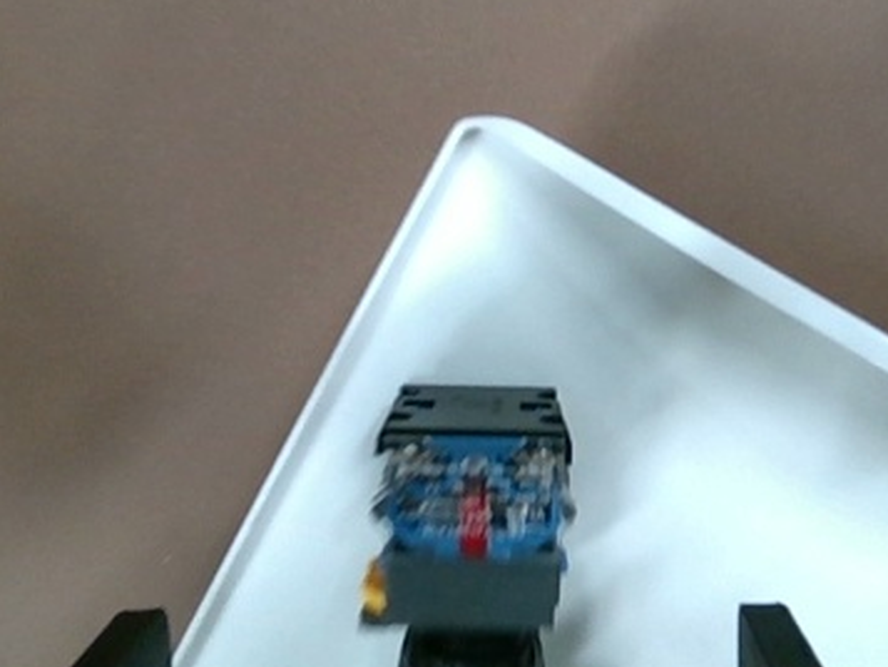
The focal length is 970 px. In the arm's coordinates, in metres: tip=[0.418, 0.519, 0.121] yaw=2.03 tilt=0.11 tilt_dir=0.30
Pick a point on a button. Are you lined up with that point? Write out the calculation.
Button: at (468, 603)
Spot straight below the gripper: (462, 557)
Gap right in the image ≈ 0.000 m
Gap up in the image ≈ -0.010 m
Image right, in the arm's axes = (cos(yaw), sin(yaw)) = (cos(2.03), sin(2.03)) = (-0.443, 0.896)
Image up, in the arm's axes = (-sin(yaw), cos(yaw)) = (-0.896, -0.443)
Move = gap right * image right + gap up * image up = 0.000 * (-0.443, 0.896) + (-0.010) * (-0.896, -0.443) = (0.009, 0.004) m
Goal = tip + move = (0.418, 0.519) + (0.009, 0.004) = (0.427, 0.523) m
Distance to move = sqrt(0.009^2 + 0.004^2) = 0.010 m
Lined up (within 0.02 m)? 0.010 < 0.02, so yes
